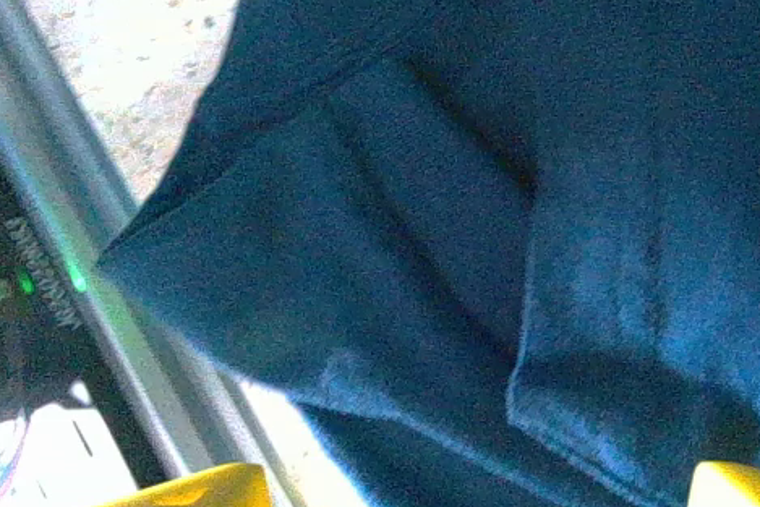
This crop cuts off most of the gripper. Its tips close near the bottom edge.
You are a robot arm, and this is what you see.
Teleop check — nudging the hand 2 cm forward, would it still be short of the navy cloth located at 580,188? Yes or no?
Yes
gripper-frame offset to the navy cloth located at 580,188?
Right: 0.7 in, up: 1.3 in, forward: 1.6 in
